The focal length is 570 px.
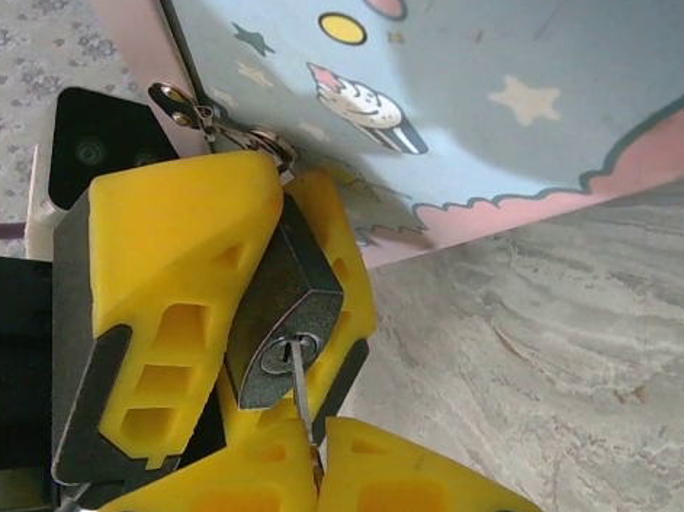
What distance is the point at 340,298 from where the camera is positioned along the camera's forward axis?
98 millimetres

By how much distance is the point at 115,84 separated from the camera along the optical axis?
720mm

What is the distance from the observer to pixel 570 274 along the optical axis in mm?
195

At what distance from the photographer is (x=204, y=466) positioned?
0.247 ft

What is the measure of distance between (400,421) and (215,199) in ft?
0.845

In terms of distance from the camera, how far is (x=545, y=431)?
20.7 cm

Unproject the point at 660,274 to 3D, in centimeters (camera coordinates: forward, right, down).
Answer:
(16.1, 8.8, 0.5)

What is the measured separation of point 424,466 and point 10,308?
0.115 meters

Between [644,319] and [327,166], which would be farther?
[644,319]

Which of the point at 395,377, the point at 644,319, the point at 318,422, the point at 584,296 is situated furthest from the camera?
the point at 395,377

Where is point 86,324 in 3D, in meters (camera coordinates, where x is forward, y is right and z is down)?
(0.095, -0.044, 0.012)

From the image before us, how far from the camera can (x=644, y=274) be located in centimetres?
16.6

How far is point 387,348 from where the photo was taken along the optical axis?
347 mm

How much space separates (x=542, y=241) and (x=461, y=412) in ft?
0.310

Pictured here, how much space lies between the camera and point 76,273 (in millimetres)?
105

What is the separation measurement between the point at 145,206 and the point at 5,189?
2.249ft

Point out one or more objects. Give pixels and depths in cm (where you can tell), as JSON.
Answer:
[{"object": "padlock", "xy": [286, 302], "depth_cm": 9.7}, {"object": "pastel tin", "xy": [540, 35]}]
